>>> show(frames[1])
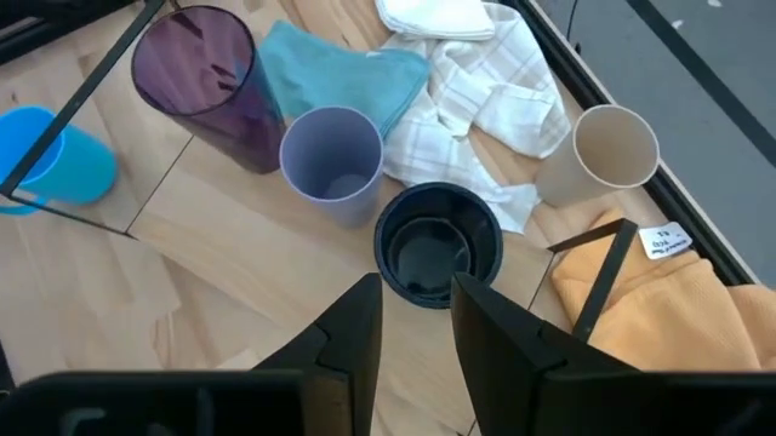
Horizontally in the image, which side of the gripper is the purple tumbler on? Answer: Left.
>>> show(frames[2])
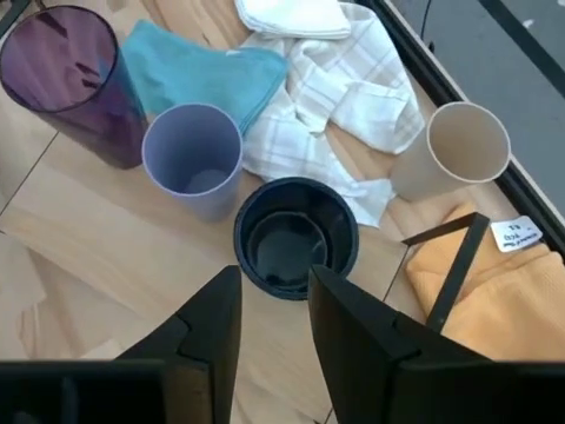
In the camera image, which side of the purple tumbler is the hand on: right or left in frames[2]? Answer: Right.
